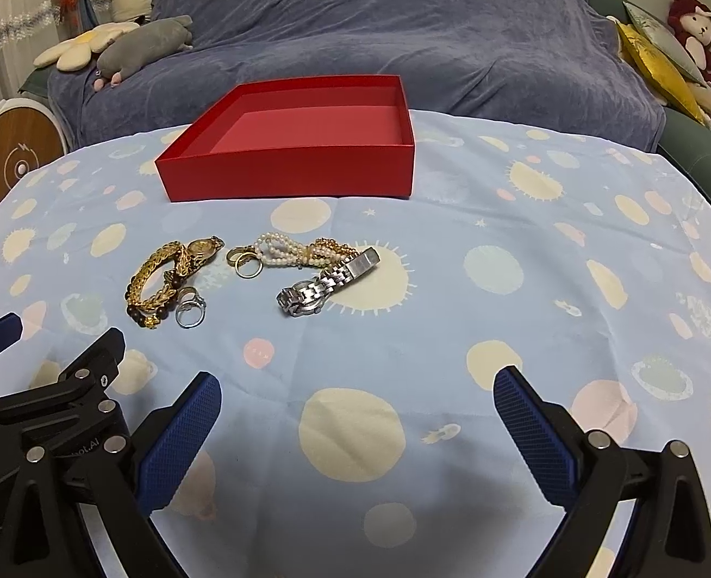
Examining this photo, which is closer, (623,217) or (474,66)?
(623,217)

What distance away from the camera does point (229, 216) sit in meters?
0.276

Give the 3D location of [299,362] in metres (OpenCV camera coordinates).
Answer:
(-0.032, 0.042, 0.186)

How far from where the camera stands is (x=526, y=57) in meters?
0.754

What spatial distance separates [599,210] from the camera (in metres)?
0.279

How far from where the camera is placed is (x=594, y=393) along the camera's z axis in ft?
0.525

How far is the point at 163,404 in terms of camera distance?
0.164m

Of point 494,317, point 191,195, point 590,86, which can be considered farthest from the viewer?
point 590,86

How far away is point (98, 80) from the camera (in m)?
0.790

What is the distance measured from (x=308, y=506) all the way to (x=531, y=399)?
11.2 centimetres

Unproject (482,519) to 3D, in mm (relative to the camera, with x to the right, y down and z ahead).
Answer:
(61, 112, 125)

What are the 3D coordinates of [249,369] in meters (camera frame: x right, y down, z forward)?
(-0.061, 0.047, 0.182)

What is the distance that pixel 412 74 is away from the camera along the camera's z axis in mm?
737

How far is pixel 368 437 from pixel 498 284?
0.137m

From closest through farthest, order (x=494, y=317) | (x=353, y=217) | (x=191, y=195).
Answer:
(x=494, y=317)
(x=353, y=217)
(x=191, y=195)

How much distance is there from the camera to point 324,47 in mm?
767

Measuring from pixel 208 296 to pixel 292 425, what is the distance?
0.111 m

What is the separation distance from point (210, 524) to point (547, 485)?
148 mm

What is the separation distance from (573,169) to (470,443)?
357mm

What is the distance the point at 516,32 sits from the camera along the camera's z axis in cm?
85.1

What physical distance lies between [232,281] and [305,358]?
0.276 ft

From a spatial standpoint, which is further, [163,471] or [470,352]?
[470,352]

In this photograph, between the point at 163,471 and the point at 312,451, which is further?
the point at 312,451
